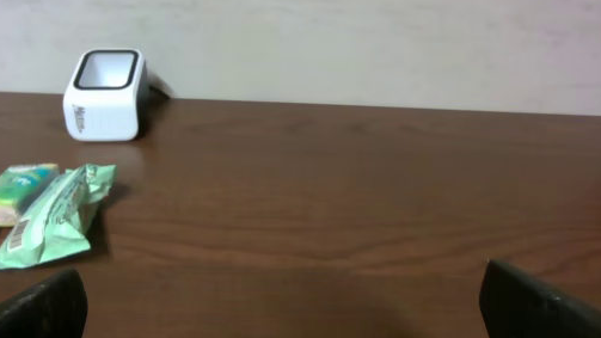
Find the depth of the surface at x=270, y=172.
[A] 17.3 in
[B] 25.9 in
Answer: [A] 17.3 in
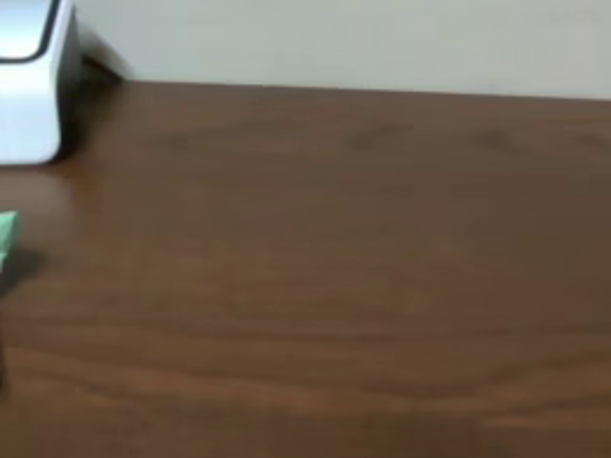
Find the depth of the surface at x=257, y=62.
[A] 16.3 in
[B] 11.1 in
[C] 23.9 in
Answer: [C] 23.9 in
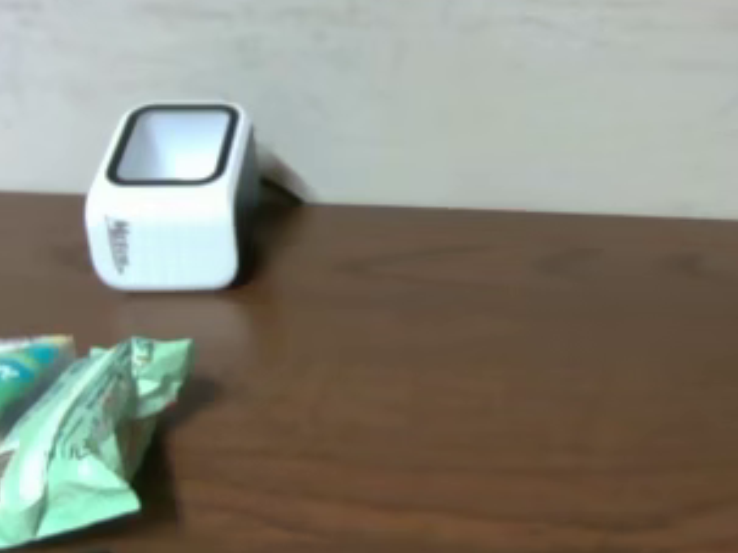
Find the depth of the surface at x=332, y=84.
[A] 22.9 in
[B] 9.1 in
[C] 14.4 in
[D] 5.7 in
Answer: [A] 22.9 in
